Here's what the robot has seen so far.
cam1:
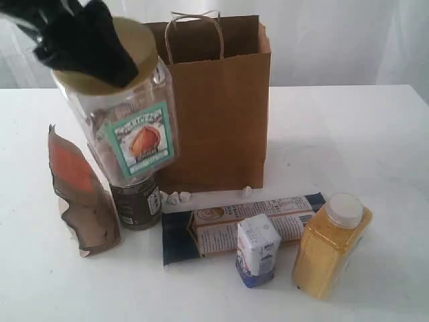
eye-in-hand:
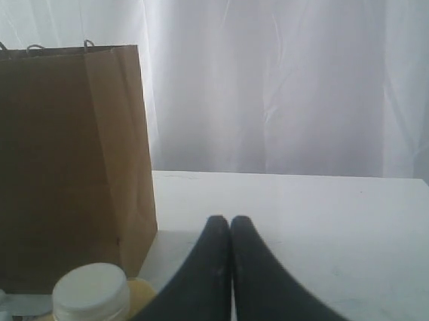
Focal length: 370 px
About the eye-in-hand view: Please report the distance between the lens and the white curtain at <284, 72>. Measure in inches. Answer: 29.8
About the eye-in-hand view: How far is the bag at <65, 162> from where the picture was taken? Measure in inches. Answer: 14.5
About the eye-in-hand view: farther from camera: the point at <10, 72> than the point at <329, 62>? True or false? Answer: False
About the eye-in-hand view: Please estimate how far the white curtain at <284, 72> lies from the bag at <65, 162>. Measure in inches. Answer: 20.4
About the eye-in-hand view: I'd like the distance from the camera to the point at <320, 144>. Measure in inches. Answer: 31.7
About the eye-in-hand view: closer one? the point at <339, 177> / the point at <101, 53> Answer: point at <101, 53>
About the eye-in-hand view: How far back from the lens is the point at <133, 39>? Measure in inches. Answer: 31.1
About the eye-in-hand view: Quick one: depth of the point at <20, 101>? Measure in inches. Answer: 13.3
